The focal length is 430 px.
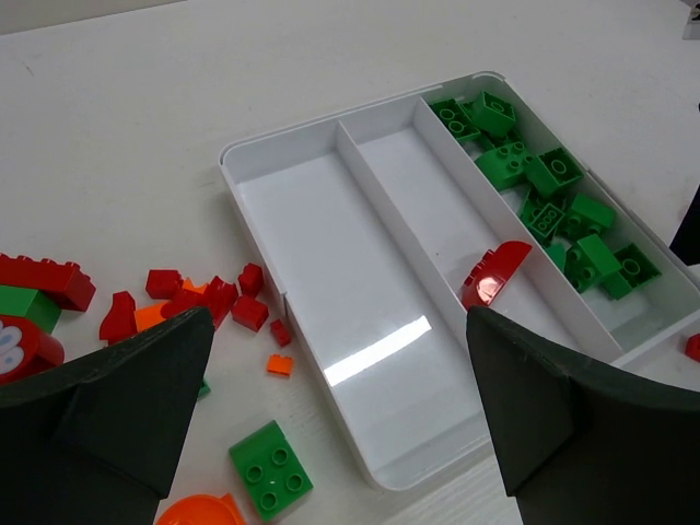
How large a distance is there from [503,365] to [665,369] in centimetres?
27.9

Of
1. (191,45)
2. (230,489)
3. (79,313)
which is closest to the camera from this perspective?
(230,489)

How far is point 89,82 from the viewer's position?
40.5 cm

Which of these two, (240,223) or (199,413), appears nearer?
(199,413)

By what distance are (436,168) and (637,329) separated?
0.20m

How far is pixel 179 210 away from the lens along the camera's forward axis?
1.121 ft

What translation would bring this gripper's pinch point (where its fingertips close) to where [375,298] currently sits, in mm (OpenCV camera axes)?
(22, 5, 166)

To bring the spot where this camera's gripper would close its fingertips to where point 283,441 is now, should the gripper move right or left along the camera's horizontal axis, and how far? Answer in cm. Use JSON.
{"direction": "left", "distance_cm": 3.5}

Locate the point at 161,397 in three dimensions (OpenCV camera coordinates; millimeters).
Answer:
(-51, 34, 113)

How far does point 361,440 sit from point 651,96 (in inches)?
19.44

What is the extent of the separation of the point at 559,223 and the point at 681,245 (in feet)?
0.27

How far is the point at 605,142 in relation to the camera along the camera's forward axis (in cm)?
43.0

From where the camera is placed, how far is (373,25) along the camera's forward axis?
49.4cm

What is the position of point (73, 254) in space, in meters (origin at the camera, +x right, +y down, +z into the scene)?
(-0.207, -0.011, 0.314)

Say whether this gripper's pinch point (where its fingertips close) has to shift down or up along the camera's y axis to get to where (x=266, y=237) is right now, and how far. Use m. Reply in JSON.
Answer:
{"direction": "up", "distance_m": 0.040}

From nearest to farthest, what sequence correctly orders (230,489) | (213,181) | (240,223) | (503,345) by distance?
1. (503,345)
2. (230,489)
3. (240,223)
4. (213,181)

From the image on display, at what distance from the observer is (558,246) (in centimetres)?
32.9

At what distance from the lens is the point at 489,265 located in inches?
11.88

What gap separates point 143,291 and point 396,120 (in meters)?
0.25

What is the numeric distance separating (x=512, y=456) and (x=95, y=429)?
96 millimetres

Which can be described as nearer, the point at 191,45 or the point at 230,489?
the point at 230,489

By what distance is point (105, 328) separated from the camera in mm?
274

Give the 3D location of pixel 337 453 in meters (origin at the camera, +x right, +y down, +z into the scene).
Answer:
(-0.010, 0.114, 0.264)

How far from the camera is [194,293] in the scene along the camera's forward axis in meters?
0.29

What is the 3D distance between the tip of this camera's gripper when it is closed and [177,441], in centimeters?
6.2

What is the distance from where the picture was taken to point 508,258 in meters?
0.30

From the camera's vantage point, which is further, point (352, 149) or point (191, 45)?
point (191, 45)
